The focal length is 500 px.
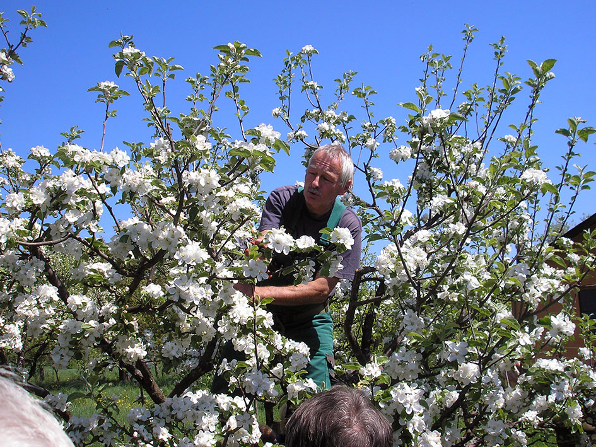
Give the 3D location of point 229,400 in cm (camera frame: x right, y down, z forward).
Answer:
(-32, 82, 232)

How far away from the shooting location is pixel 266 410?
3.17 m

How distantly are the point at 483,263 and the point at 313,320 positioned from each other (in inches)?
42.4

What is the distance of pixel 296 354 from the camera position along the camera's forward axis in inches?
98.5

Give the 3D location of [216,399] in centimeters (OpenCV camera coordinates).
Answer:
(-39, 84, 238)

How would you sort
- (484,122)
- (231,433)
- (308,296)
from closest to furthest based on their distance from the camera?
1. (231,433)
2. (308,296)
3. (484,122)

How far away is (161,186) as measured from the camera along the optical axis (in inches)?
88.6

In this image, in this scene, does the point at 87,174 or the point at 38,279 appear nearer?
the point at 87,174

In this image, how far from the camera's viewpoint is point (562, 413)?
271 centimetres

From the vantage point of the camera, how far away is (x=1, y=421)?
0.56 metres

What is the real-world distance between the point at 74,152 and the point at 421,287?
2.07 metres

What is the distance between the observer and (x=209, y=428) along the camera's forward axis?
2258 millimetres

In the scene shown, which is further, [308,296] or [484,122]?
[484,122]

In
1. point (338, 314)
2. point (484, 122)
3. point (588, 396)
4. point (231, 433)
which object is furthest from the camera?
point (338, 314)

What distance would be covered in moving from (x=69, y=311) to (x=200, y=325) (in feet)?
2.80

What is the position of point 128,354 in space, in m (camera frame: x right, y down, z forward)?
(-0.87, 0.67, 2.56)

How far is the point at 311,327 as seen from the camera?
305cm

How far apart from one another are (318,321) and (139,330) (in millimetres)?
1058

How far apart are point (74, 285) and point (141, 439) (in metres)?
1.06

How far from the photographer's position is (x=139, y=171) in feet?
7.67

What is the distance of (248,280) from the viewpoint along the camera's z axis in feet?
7.77

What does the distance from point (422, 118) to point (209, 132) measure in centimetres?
122

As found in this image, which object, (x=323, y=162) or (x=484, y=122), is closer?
(x=323, y=162)
